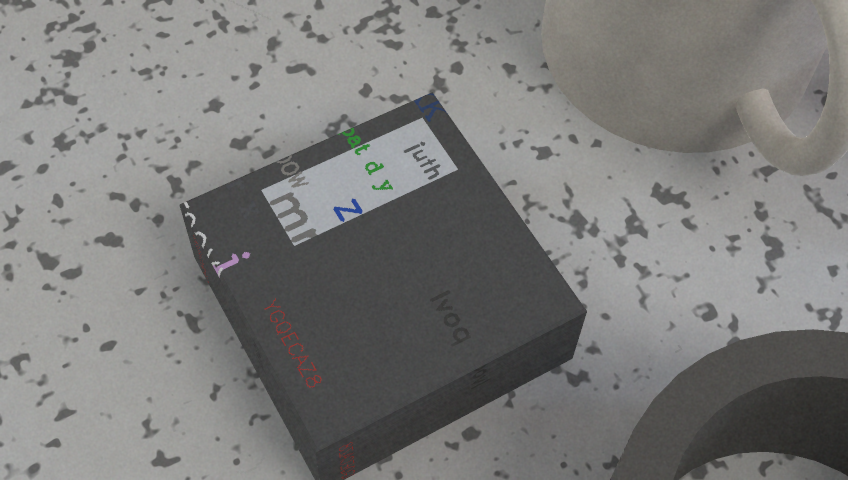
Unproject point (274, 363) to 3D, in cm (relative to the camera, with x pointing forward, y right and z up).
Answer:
(28.9, -3.6, -2.9)

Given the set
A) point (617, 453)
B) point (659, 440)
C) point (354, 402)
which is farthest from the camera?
point (617, 453)

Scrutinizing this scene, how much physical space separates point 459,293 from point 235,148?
94 mm

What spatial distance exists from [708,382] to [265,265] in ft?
0.364

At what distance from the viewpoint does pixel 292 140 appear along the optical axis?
0.357 m

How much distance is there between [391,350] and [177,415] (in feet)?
0.206

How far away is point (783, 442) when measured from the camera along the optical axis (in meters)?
0.306

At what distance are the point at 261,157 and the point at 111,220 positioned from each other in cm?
4.6

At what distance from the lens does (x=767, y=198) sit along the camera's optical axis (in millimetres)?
351

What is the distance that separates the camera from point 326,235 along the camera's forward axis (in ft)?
1.008

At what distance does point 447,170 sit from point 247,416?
82mm

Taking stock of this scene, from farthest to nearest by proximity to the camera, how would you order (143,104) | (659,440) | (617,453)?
(143,104)
(617,453)
(659,440)

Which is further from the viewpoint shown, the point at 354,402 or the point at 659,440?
the point at 354,402

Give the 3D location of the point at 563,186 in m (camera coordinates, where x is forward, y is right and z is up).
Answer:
(0.352, 0.040, 0.016)

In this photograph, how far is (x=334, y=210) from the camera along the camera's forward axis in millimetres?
311

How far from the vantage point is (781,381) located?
0.887 feet

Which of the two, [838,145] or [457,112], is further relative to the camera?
[457,112]

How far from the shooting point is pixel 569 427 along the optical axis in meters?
0.314

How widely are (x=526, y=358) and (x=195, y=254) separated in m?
0.095

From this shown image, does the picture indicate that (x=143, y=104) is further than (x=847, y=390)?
Yes

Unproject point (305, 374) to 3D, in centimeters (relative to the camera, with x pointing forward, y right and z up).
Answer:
(28.8, -2.8, -3.2)

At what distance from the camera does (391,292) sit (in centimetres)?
29.9

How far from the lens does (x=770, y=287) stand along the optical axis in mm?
336
